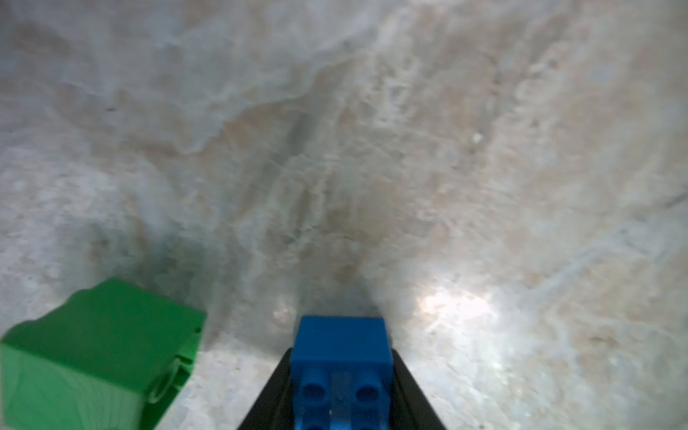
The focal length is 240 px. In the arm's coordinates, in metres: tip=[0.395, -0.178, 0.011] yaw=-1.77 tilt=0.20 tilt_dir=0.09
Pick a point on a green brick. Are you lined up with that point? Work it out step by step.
Green brick: at (100, 353)
Going straight down, the gripper lands at: (340, 355)
Error right in the image ≈ -0.070 m
Error up in the image ≈ 0.019 m
Image right, in the arm's axes = (cos(yaw), sin(yaw)) = (cos(-1.77), sin(-1.77)) = (-0.198, -0.980)
Image up, in the arm's axes = (-sin(yaw), cos(yaw)) = (0.980, -0.198)
Move = error right · image right + error up · image up = -0.070 · (-0.198, -0.980) + 0.019 · (0.980, -0.198) = (0.032, 0.065) m
Goal = tip + move = (0.395, -0.178) + (0.032, 0.065) = (0.427, -0.113) m
Distance to move = √(0.032² + 0.065²) = 0.072 m
Lined up (within 0.02 m)? 0.072 ≥ 0.02, so no
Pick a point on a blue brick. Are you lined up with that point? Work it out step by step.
Blue brick: at (341, 358)
Going straight down, the gripper lands at: (340, 355)
Error right in the image ≈ 0.001 m
Error up in the image ≈ 0.015 m
Image right, in the arm's axes = (cos(yaw), sin(yaw)) = (cos(-1.77), sin(-1.77)) = (-0.198, -0.980)
Image up, in the arm's axes = (-sin(yaw), cos(yaw)) = (0.980, -0.198)
Move = error right · image right + error up · image up = 0.001 · (-0.198, -0.980) + 0.015 · (0.980, -0.198) = (0.015, -0.004) m
Goal = tip + move = (0.395, -0.178) + (0.015, -0.004) = (0.410, -0.182) m
Distance to move = √(0.015² + (-0.004)²) = 0.016 m
Lined up (within 0.02 m)? 0.016 < 0.02, so yes
